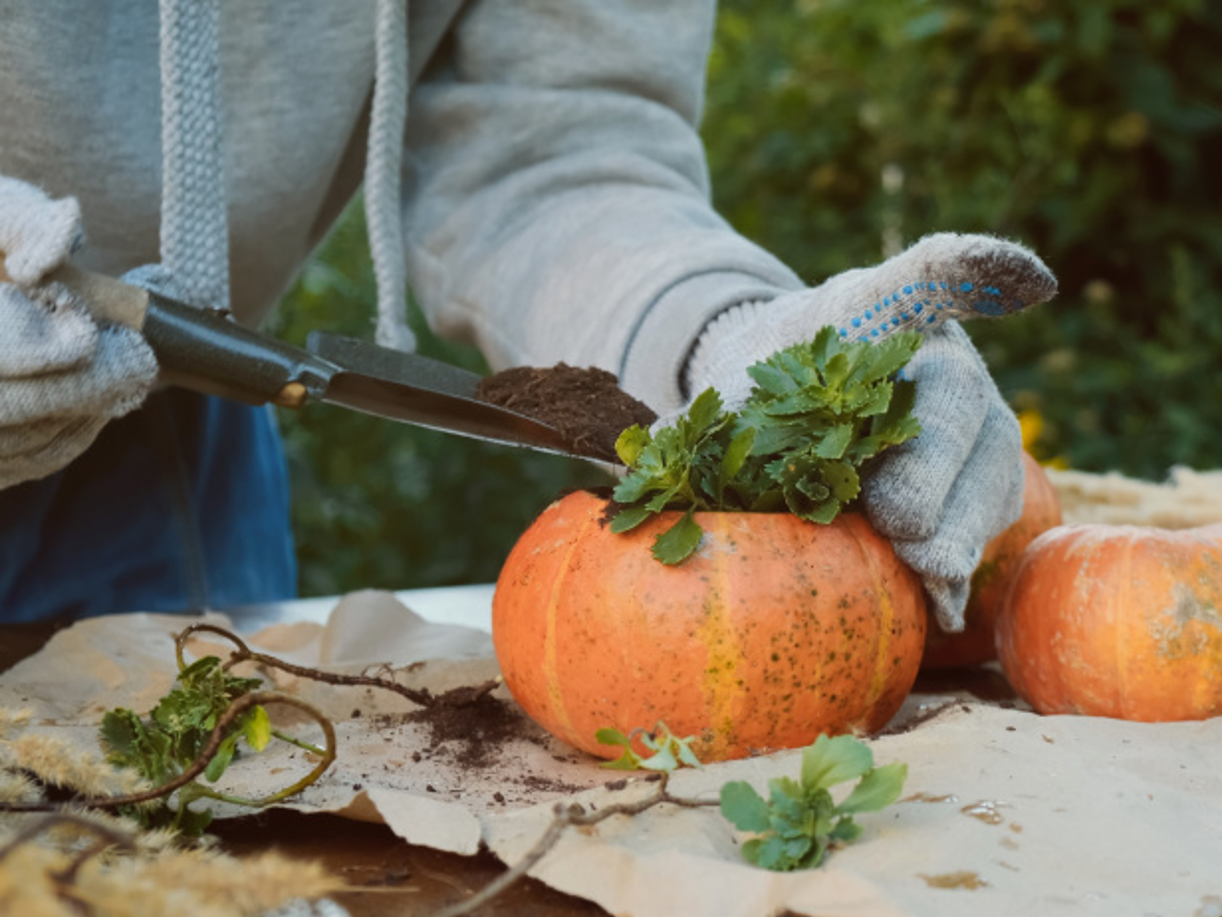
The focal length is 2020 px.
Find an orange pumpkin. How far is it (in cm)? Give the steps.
Location: (707, 628)
Endpoints: (492, 620), (921, 636)
Apparent size = √((921 - 492)² + (636 - 620)²) = 429 px
True size ≈ 17.0 cm
Distance = focal length · true size / apparent size = 2020 · 17.0 / 429 = 80.0 cm
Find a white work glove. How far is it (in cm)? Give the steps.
Location: (951, 393)
Endpoints: (859, 270), (963, 624)
Apparent size = √((963 - 859)² + (624 - 270)²) = 369 px
True size ≈ 15.2 cm
Distance = focal length · true size / apparent size = 2020 · 15.2 / 369 = 83.2 cm
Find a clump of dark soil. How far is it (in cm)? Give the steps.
Location: (570, 403)
Endpoints: (483, 380), (649, 423)
Apparent size = √((649 - 483)² + (423 - 380)²) = 171 px
True size ≈ 7.4 cm
Distance = focal length · true size / apparent size = 2020 · 7.4 / 171 = 87.4 cm
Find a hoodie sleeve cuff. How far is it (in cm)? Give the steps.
Location: (685, 330)
Endpoints: (623, 388), (748, 272)
Apparent size = √((748 - 623)² + (388 - 272)²) = 171 px
True size ≈ 8.0 cm
Distance = focal length · true size / apparent size = 2020 · 8.0 / 171 = 94.5 cm
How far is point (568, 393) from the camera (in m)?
0.87
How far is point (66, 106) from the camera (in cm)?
100.2
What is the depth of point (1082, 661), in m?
0.87
